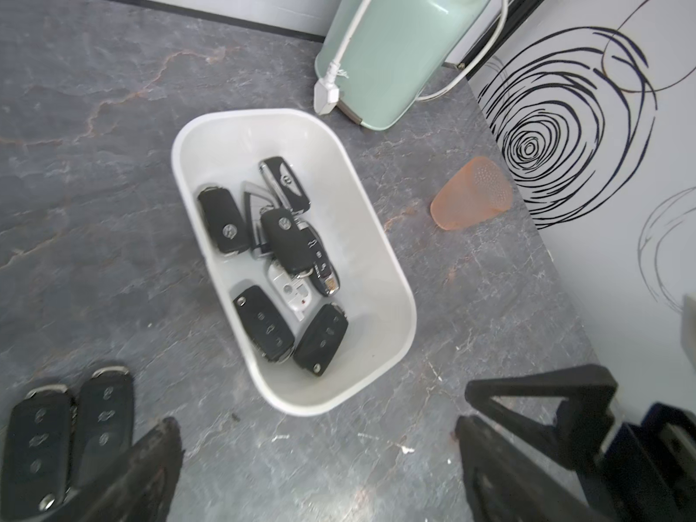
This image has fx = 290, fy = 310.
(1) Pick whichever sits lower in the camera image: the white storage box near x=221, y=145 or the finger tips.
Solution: The finger tips.
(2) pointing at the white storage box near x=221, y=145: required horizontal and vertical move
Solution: Left: 9.2 cm, up: 5.6 cm.
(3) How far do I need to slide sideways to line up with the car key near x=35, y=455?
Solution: Left: 17.4 cm.
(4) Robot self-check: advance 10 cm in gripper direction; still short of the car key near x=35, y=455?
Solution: No.
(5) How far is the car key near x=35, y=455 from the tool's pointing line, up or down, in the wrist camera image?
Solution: Down: 9.2 cm.
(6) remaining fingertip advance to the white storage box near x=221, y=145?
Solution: Approx. 23.4 cm.
